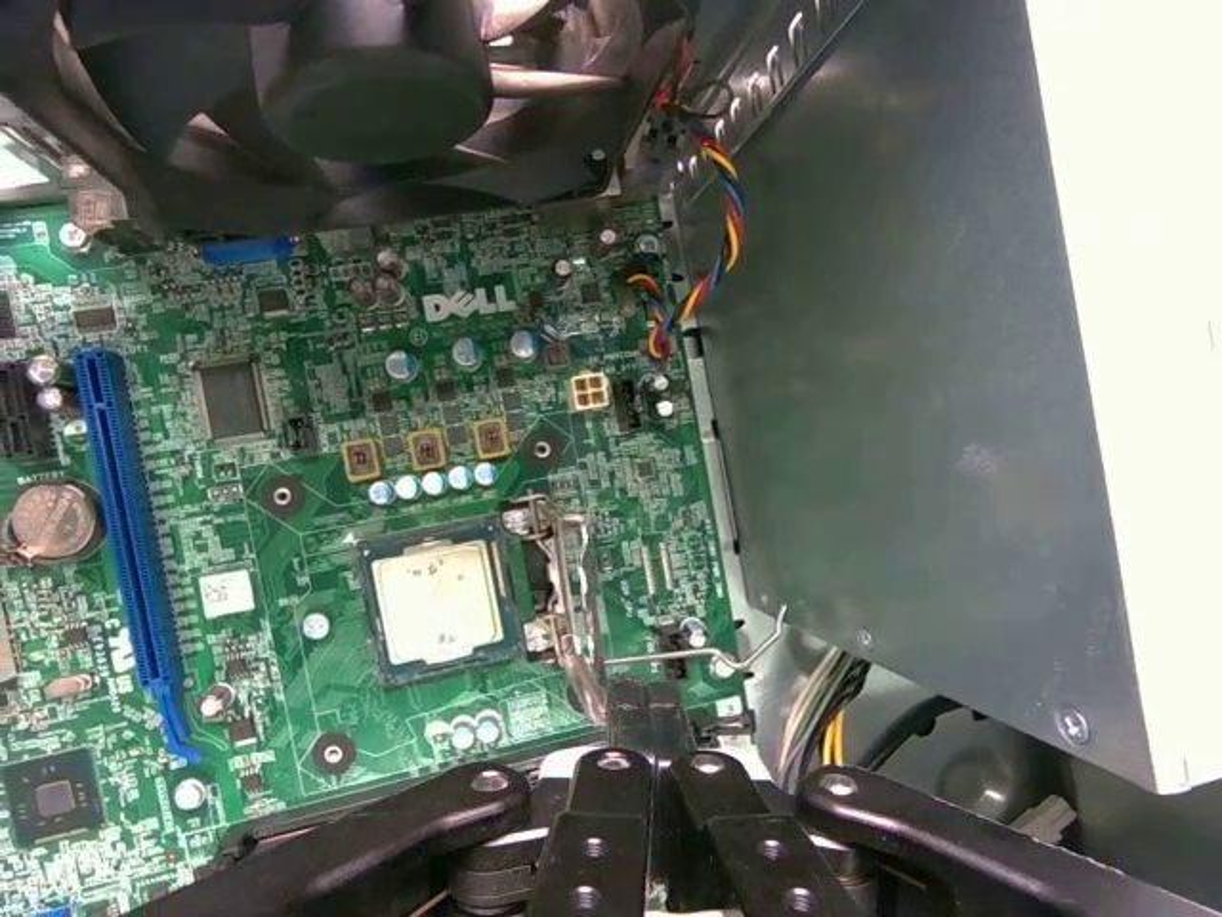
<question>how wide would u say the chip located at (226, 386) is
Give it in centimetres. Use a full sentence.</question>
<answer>To grasp the chip located at (226, 386), the gripper must open about 1.7 cm.</answer>
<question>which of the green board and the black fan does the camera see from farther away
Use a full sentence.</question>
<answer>Checking the green board against the black fan, the farther from the camera turns out to be the green board.</answer>
